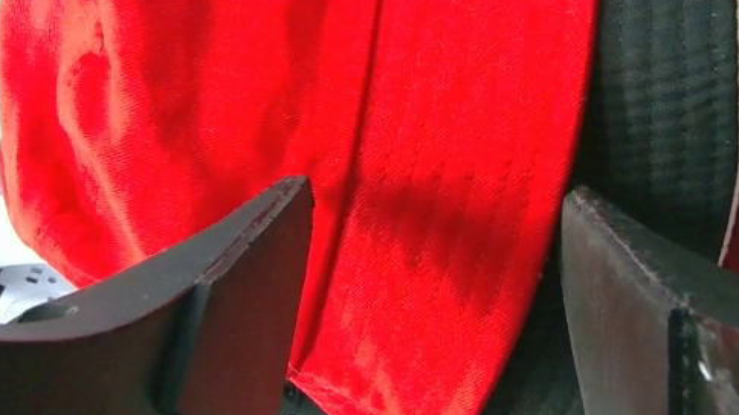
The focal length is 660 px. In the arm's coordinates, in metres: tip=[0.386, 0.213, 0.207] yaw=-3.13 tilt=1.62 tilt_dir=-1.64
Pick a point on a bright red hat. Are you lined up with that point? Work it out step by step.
Bright red hat: pixel (286, 14)
Where the gripper would land, going straight down: (430, 190)
Error right in the image ≈ 0.004 m
Error up in the image ≈ 0.032 m
Image right, in the arm's axes = (cos(yaw), sin(yaw)) = (cos(-3.13), sin(-3.13)) = (-1.000, -0.012)
Image up, in the arm's axes = (-sin(yaw), cos(yaw)) = (0.012, -1.000)
Move = error right · image right + error up · image up = 0.004 · (-1.000, -0.012) + 0.032 · (0.012, -1.000) = (-0.004, -0.032) m
Target = tip + move = (0.386, 0.213) + (-0.004, -0.032) = (0.382, 0.181) m
Length of the move = √((-0.004)² + (-0.032)²) = 0.032 m
Lined up (within 0.02 m)? 0.032 ≥ 0.02, so no
